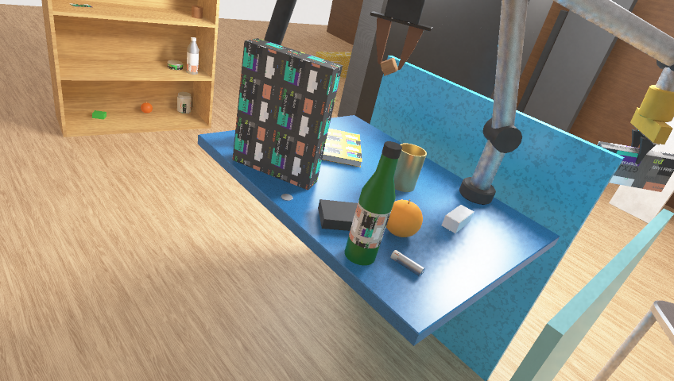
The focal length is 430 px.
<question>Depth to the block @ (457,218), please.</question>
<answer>Roughly 94.6 centimeters.</answer>
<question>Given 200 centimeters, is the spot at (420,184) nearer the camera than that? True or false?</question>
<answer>True.</answer>
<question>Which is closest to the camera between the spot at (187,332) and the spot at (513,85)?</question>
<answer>The spot at (513,85).</answer>
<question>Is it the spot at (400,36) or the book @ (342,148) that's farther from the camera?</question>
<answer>The spot at (400,36).</answer>
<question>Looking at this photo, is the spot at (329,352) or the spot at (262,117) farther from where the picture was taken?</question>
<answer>The spot at (329,352).</answer>
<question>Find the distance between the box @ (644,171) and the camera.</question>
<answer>Roughly 110.8 centimeters.</answer>
